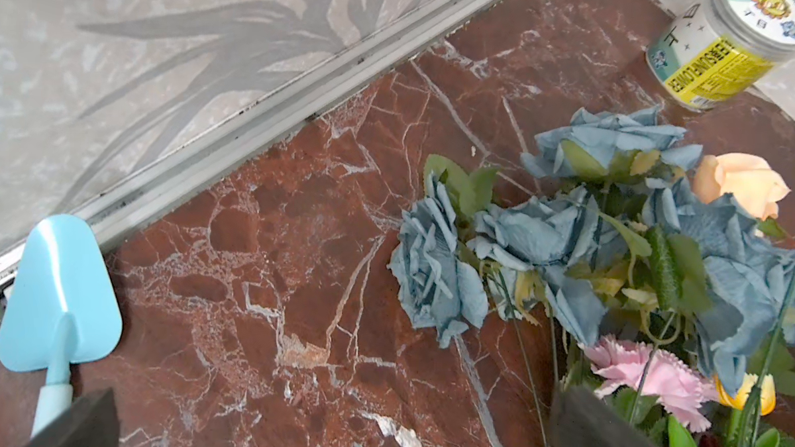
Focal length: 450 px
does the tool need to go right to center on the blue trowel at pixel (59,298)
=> Nope
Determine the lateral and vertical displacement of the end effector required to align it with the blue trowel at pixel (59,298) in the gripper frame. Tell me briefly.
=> It's 174 millimetres left and 112 millimetres down.
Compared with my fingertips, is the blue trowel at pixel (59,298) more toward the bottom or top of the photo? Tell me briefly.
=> The blue trowel at pixel (59,298) is closer to the top edge than the fingertips.
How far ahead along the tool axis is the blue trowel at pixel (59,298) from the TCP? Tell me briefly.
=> Around 154 millimetres forward.
